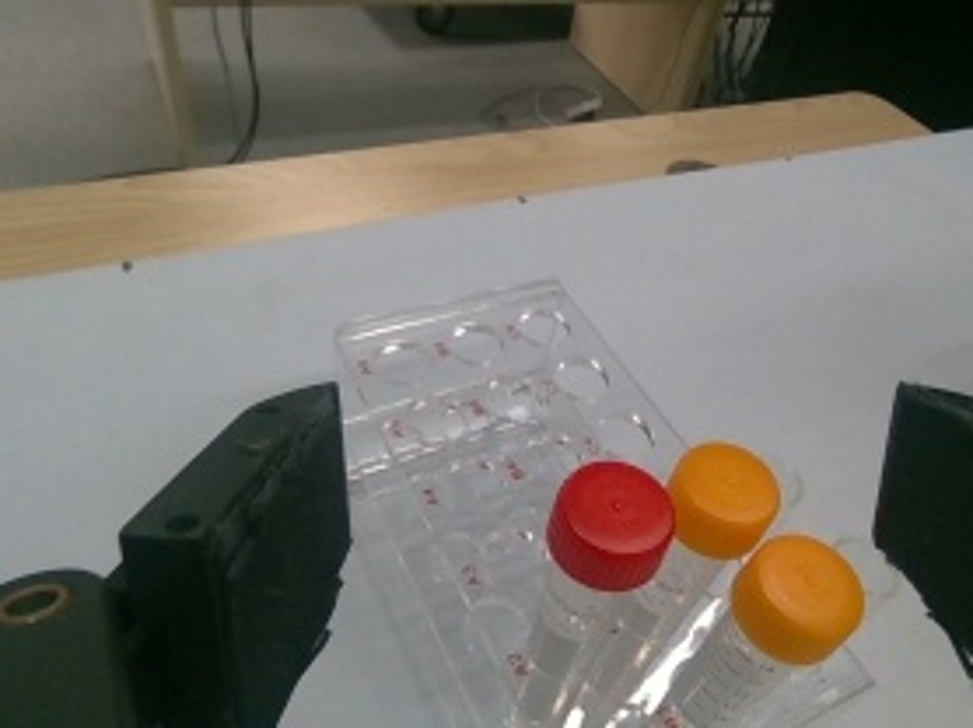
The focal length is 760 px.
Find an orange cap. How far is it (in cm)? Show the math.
Pixel: (796, 586)
Endpoints: (753, 555), (839, 642)
Apparent size = sqrt((839 - 753)^2 + (642 - 555)^2) = 122 px
Real size: about 2.0 cm
Distance from the camera = focal length * real size / apparent size = 760 * 2.0 / 122 = 12.5 cm
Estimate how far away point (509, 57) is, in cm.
215.6
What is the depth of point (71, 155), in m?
1.565
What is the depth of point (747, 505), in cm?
14.0
